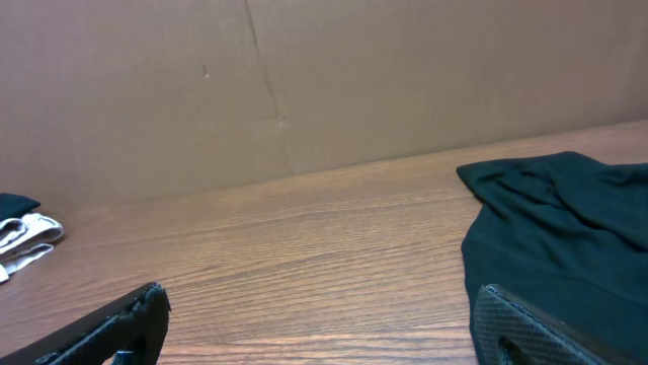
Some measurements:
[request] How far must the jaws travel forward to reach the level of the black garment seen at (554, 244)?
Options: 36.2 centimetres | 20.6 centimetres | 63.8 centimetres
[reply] 20.6 centimetres
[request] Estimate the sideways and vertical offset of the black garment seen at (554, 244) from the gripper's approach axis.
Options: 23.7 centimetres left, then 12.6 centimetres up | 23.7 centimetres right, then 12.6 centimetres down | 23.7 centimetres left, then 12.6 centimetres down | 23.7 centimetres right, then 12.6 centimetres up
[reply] 23.7 centimetres right, then 12.6 centimetres down
